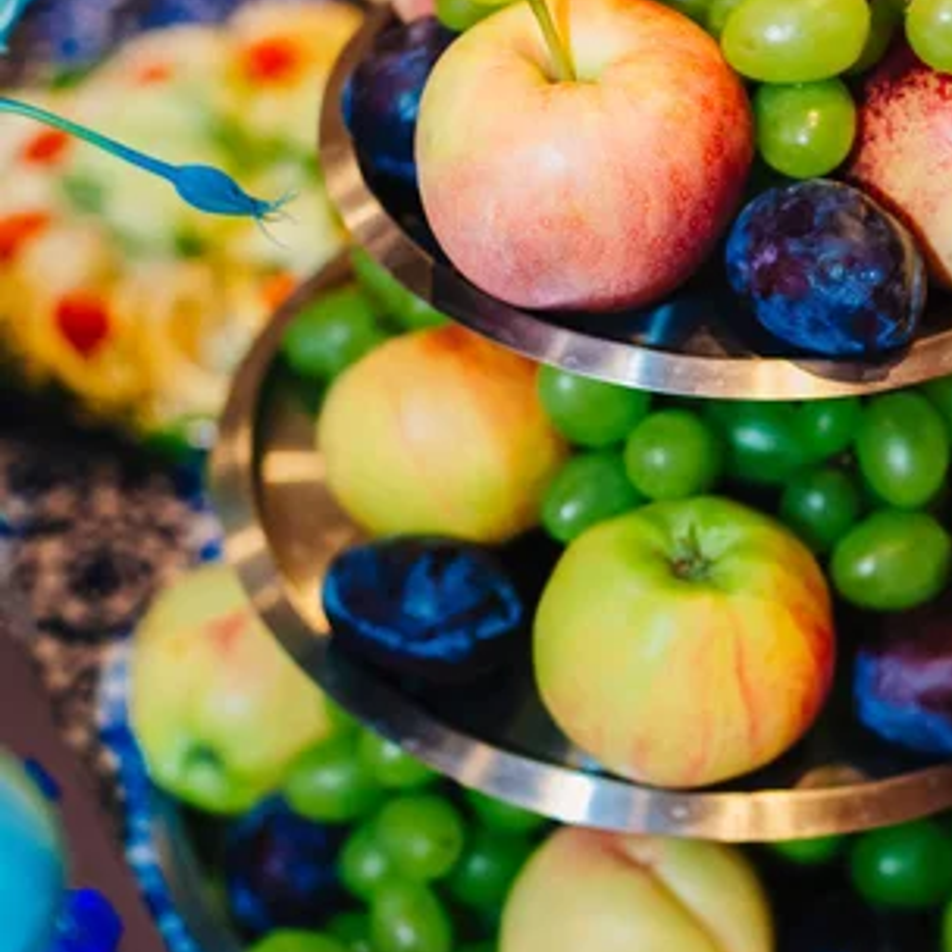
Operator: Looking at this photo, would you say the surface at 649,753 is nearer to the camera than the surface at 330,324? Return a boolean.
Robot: True
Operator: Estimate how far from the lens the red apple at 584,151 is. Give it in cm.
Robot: 59.2
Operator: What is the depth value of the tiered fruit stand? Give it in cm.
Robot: 64.1
